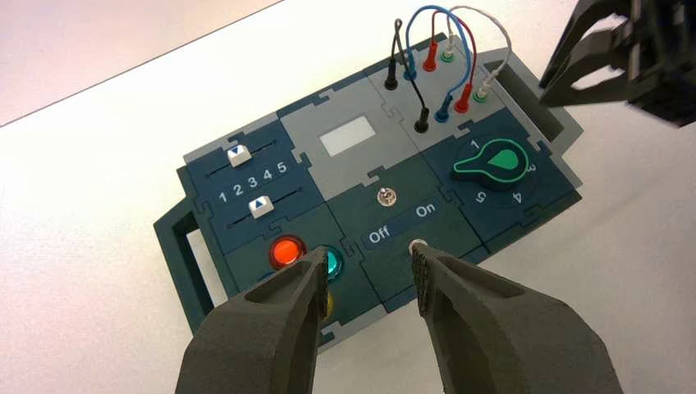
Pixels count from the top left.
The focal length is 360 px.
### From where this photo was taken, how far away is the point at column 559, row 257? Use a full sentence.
The range from the camera to the point at column 559, row 257 is 37.8 cm.

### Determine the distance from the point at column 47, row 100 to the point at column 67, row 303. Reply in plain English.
Straight-line distance, the point at column 47, row 100 to the point at column 67, row 303: 27.2 cm.

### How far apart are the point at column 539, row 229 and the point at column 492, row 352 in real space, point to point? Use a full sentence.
The distance separating the point at column 539, row 229 and the point at column 492, row 352 is roughly 35.9 cm.

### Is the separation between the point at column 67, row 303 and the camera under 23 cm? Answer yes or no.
No

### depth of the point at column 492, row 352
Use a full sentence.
The distance from the camera to the point at column 492, row 352 is 7.7 cm.

